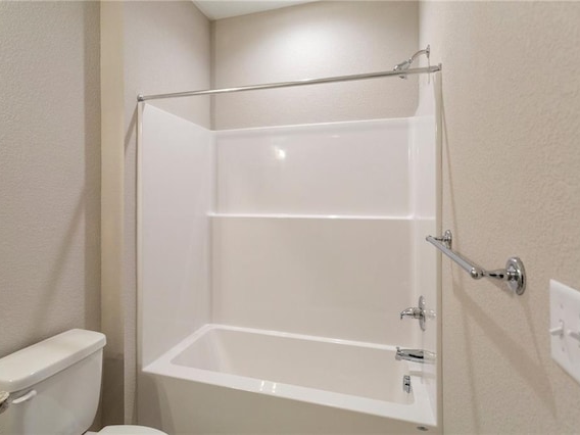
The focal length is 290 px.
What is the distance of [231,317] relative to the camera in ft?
7.32

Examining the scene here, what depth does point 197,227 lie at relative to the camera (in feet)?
6.93

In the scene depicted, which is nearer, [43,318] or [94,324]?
[43,318]

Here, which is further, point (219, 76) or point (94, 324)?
point (219, 76)

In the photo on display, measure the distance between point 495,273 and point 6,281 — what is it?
159 cm

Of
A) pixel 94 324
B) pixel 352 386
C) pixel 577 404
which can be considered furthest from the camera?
pixel 352 386

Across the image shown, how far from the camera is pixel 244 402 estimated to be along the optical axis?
139 centimetres

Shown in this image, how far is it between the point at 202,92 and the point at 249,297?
1421 mm

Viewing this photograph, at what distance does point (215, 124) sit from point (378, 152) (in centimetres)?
131

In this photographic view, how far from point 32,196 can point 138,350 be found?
3.00 feet

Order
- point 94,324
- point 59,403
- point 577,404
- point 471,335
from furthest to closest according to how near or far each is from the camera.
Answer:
1. point 94,324
2. point 59,403
3. point 471,335
4. point 577,404

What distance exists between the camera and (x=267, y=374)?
2.04m

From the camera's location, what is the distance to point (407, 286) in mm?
1902

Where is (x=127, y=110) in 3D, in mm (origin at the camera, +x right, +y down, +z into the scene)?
(-846, -555, 1534)

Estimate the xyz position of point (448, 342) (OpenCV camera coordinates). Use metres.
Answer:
(0.60, 0.47, 1.10)

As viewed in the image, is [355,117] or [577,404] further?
[355,117]

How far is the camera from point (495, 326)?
2.25 ft

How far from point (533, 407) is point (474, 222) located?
46 centimetres

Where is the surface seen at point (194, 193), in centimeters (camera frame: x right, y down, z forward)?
(-67, -17, 208)

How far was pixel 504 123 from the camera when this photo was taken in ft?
2.08

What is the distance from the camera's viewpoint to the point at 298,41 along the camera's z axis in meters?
2.23

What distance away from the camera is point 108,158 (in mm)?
1530

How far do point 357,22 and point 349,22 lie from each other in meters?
0.06
